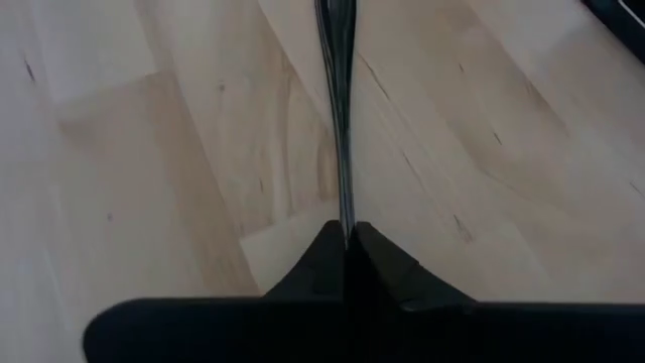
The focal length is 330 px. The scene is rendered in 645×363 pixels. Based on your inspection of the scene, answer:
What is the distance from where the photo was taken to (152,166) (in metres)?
0.094

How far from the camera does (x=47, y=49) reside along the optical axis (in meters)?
0.103

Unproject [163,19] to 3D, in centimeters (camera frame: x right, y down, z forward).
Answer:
(-5.4, -5.5, 10.9)

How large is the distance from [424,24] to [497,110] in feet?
0.128

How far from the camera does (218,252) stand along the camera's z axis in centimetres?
8.8

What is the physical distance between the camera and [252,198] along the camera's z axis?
0.305 ft

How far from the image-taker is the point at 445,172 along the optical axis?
98 mm

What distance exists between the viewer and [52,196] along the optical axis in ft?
0.296

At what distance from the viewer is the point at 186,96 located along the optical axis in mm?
101

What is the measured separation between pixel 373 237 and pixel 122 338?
6.7cm

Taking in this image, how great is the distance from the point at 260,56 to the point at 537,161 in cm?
9.4

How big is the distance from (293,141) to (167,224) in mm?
42

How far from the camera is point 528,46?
0.113 metres

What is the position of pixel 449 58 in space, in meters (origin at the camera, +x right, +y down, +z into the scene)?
(0.043, -0.043, 0.110)
